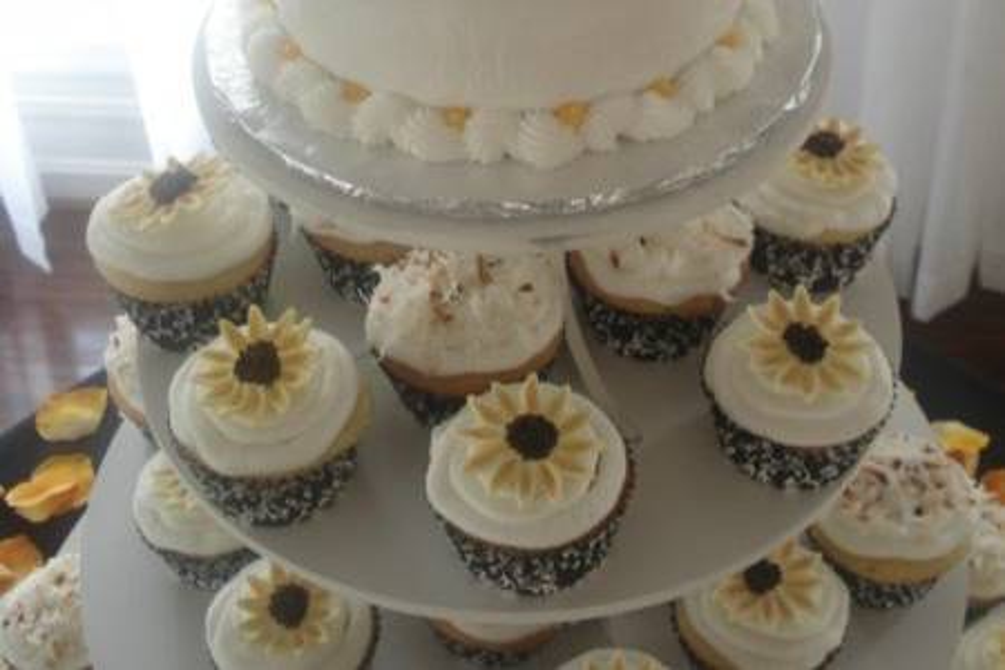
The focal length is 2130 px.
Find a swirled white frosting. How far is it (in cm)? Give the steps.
Location: (528, 514)
Endpoints: (427, 490), (621, 490)
Size in pixels = 621 - 427 = 194 px
Real size ≈ 6.8 cm
Distance = focal length * real size / size in pixels = 2130 * 6.8 / 194 = 74.7 cm
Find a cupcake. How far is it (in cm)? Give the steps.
Location: (530, 485)
Endpoints: (510, 385), (550, 592)
Size in pixels = sqrt((550 - 510)^2 + (592 - 385)^2) = 211 px
Real size ≈ 7.4 cm
Distance = focal length * real size / size in pixels = 2130 * 7.4 / 211 = 74.7 cm
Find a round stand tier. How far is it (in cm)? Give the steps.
Location: (637, 550)
Endpoints: (188, 476), (919, 423)
Size in pixels = sqrt((919 - 188)^2 + (476 - 423)^2) = 733 px
Real size ≈ 26.6 cm
Distance = focal length * real size / size in pixels = 2130 * 26.6 / 733 = 77.3 cm
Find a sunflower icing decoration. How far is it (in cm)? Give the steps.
Location: (530, 443)
Endpoints: (472, 418), (595, 470)
Size in pixels = sqrt((595 - 472)^2 + (470 - 418)^2) = 134 px
Real size ≈ 4.7 cm
Distance = focal length * real size / size in pixels = 2130 * 4.7 / 134 = 74.7 cm
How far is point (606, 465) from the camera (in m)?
0.753
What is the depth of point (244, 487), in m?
0.778
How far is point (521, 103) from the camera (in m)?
0.684
